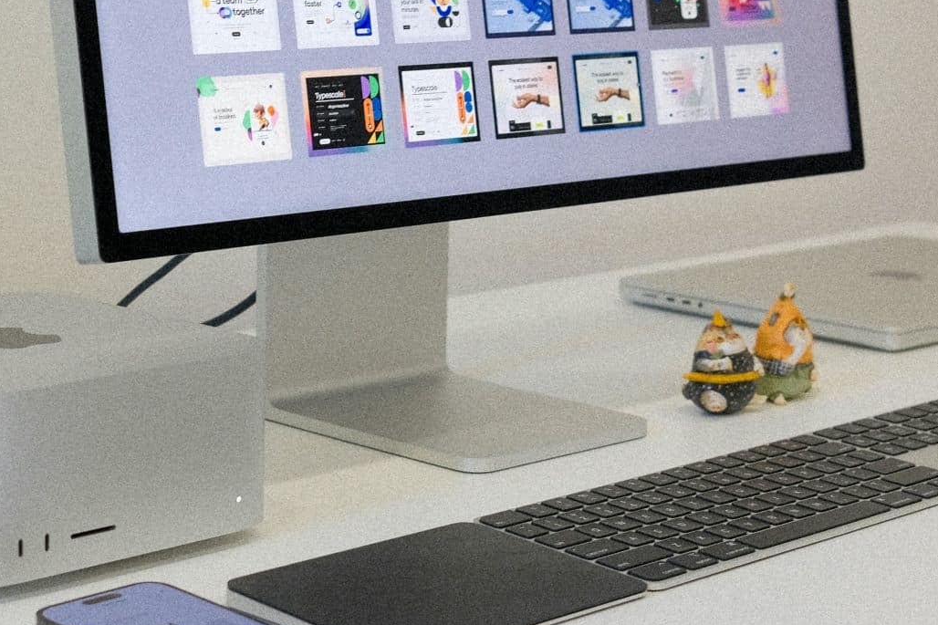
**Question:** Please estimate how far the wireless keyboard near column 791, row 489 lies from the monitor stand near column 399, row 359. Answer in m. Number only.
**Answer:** 0.27

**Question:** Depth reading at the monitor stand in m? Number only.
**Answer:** 1.59

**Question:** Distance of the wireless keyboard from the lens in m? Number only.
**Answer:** 1.40

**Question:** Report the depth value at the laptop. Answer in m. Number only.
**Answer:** 1.80

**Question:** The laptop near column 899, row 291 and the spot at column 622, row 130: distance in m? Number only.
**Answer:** 0.31

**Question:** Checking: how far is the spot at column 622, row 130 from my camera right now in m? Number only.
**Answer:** 1.59

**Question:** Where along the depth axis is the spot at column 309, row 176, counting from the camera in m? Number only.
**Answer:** 1.45

